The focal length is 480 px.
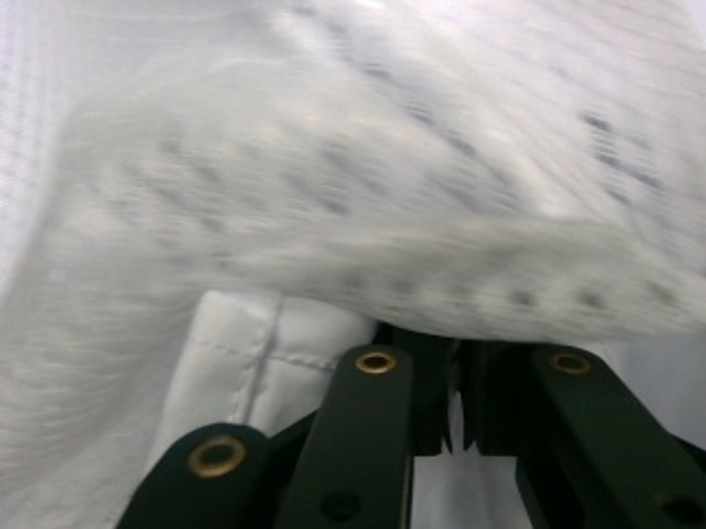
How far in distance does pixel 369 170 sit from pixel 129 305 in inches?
2.65

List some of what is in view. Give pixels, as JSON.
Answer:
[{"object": "seamed white cloth", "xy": [263, 340]}, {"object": "mesh bag", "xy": [426, 199]}]

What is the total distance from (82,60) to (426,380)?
0.624 feet

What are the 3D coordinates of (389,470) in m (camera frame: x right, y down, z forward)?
(0.004, 0.023, 0.052)

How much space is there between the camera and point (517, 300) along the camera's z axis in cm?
7.6

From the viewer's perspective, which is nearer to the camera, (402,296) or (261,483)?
(261,483)

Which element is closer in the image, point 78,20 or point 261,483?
point 261,483

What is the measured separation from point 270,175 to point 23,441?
0.320 feet

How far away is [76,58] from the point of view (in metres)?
0.195

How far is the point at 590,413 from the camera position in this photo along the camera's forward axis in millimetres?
59

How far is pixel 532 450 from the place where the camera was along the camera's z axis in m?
0.072

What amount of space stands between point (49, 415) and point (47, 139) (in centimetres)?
10.4

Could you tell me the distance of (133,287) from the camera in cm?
11.4

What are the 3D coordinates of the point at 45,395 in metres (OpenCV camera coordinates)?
(-0.077, 0.033, 0.127)

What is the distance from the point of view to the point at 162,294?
0.111 meters

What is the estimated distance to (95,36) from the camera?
0.199m

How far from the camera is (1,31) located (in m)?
0.195
